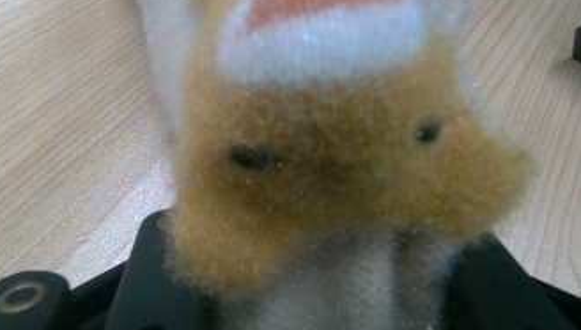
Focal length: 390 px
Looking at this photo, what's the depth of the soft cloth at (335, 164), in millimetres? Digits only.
57

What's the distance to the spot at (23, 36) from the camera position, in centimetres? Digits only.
12.6

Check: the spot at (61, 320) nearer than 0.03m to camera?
no

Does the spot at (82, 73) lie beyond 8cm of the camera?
yes

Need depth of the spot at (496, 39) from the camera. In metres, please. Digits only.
0.165

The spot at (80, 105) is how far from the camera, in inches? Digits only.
4.8

